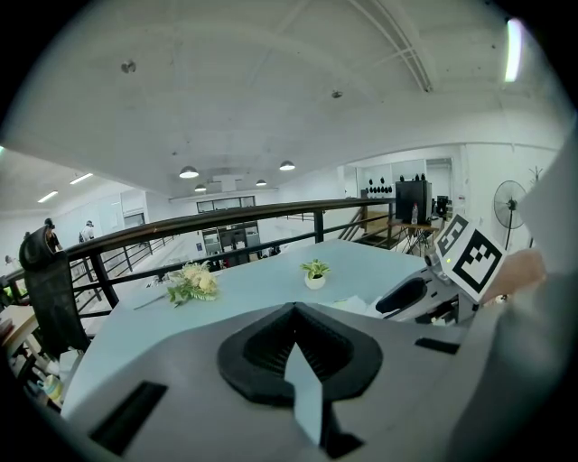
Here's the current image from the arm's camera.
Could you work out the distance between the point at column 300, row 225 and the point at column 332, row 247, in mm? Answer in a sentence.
Measured in 3D, the distance from the point at column 300, row 225 to the point at column 332, row 247 is 4809mm.
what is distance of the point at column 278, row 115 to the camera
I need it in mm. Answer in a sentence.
The camera sees the point at column 278, row 115 at a depth of 2905mm.
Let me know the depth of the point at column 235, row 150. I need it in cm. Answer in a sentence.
The estimated depth of the point at column 235, row 150 from the camera is 418.3cm.
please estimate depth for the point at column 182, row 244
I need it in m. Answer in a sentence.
The point at column 182, row 244 is at a depth of 4.906m.
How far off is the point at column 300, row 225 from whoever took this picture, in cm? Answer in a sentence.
Seen from the camera, the point at column 300, row 225 lies at a depth of 553.0cm.
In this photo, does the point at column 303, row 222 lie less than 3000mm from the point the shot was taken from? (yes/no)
no
